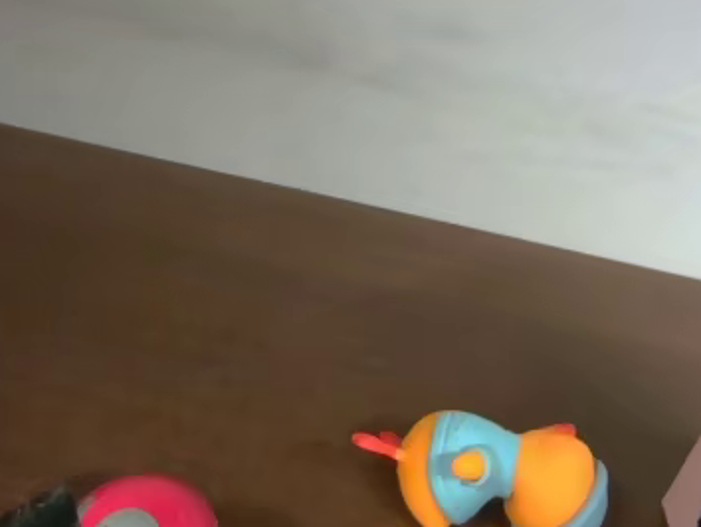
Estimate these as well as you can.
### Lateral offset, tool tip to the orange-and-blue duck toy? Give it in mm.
right: 31

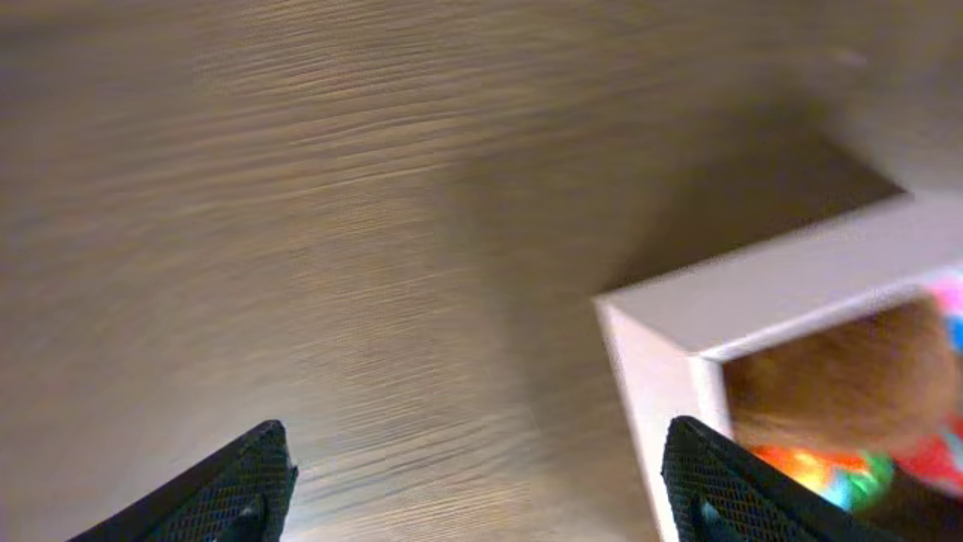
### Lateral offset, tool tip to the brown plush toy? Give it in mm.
right: 157

